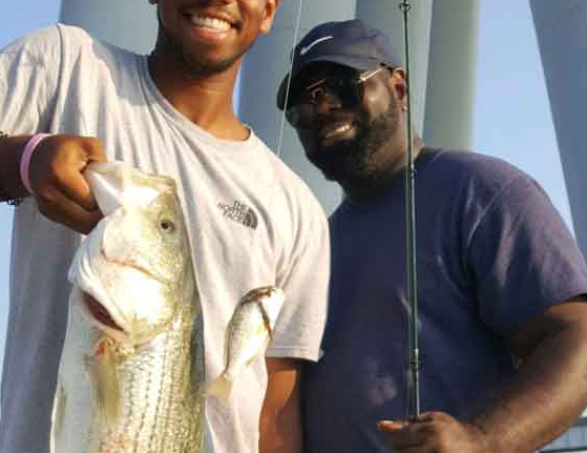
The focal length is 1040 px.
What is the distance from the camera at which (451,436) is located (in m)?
3.12

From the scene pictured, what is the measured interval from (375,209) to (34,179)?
7.43 feet

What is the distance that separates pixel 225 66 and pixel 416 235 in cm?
124

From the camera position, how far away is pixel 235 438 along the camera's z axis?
294cm

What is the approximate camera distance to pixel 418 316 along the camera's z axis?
3.96 meters

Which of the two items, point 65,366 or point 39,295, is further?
point 39,295

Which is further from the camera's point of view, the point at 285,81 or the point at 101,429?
the point at 285,81

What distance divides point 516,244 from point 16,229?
1863 mm

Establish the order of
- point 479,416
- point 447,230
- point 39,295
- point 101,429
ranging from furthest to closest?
point 447,230 > point 479,416 > point 39,295 > point 101,429

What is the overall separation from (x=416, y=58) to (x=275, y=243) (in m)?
11.3

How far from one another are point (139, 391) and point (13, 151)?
65 centimetres

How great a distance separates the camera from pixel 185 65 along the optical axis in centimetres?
312

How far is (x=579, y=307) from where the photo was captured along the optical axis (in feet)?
12.1

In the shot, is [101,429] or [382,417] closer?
[101,429]

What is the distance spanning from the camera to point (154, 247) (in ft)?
7.18

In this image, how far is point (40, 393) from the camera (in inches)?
105

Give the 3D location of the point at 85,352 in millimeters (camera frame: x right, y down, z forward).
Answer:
(-420, 254, 2086)

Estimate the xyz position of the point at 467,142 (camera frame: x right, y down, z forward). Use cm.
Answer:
(282, -136, 1684)

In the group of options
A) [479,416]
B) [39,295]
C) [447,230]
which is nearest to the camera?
[39,295]

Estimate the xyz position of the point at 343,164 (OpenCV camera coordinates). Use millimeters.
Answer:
(218, -268, 4497)

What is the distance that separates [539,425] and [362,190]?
1433 millimetres

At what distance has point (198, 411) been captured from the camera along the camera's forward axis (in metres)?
2.26

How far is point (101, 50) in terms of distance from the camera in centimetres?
304
